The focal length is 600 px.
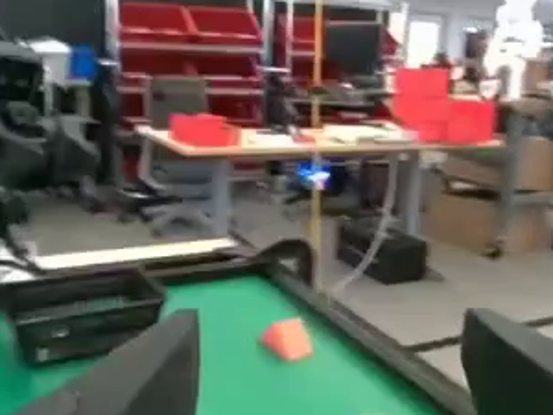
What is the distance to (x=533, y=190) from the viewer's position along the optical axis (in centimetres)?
382.7

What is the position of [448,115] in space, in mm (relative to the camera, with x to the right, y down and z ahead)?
(874, -465, 3060)

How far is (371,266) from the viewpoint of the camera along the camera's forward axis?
3355 millimetres

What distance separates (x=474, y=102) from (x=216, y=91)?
253.9 centimetres

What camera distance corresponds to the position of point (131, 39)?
5.029 meters

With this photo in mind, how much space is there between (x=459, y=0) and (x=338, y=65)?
1.598m

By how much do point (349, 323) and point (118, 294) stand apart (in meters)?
0.257

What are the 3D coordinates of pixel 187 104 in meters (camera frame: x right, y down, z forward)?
(-0.614, -0.707, 4.162)

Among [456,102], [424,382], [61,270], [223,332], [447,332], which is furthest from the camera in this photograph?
[456,102]

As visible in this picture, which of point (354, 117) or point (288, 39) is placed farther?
point (288, 39)

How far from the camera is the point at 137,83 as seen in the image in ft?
16.709

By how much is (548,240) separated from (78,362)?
396.8cm

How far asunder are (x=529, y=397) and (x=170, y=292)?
0.690m

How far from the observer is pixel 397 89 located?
3.226m

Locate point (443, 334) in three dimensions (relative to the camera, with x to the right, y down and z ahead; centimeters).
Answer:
(73.8, 56.4, 263.2)

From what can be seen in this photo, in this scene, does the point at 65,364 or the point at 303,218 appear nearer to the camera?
the point at 65,364

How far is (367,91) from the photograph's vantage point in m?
4.086

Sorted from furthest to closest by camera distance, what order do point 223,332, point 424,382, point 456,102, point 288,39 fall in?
point 288,39, point 456,102, point 223,332, point 424,382

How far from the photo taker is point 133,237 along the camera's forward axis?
12.330ft

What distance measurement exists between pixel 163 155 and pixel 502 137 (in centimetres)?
207.2

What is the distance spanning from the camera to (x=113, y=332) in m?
0.569

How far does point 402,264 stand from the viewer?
10.828ft

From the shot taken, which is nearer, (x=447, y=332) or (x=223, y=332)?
(x=223, y=332)
